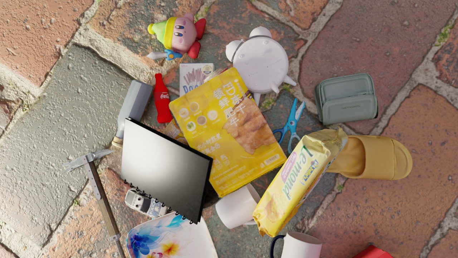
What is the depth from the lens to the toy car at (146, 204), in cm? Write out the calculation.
Opposite edges: (126, 194), (165, 214)
Real size across the line of sight ≈ 10.5 cm
Apparent size = √((165 − 126)² + (214 − 194)²) = 44 px
Focal length ≈ 330 px
Distance from the camera = focal length × real size ÷ apparent size = 330 × 10.5 ÷ 44 = 78.8 cm
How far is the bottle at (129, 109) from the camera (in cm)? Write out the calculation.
Opposite edges: (143, 82), (118, 147)
Real size across the line of sight ≈ 16.4 cm
Apparent size = √((143 − 118)² + (147 − 82)²) = 70 px
Distance from the camera = focal length × real size ÷ apparent size = 330 × 16.4 ÷ 70 = 77.3 cm
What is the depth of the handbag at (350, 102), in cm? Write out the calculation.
Opposite edges: (315, 104), (376, 96)
Real size across the line of sight ≈ 13.7 cm
Apparent size = √((376 − 315)² + (104 − 96)²) = 62 px
Distance from the camera = focal length × real size ÷ apparent size = 330 × 13.7 ÷ 62 = 72.9 cm
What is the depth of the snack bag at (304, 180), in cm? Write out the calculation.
Opposite edges: (339, 127), (261, 235)
Real size across the line of sight ≈ 26.8 cm
Apparent size = √((339 − 261)² + (235 − 127)²) = 133 px
Distance from the camera = focal length × real size ÷ apparent size = 330 × 26.8 ÷ 133 = 66.5 cm
